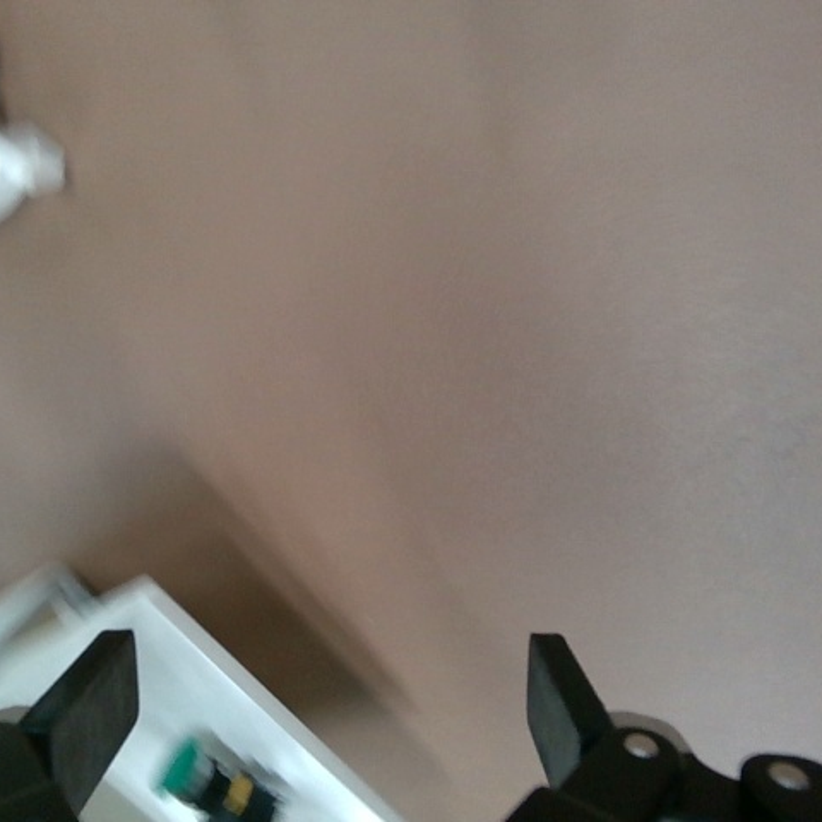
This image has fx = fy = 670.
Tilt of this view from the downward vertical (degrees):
34
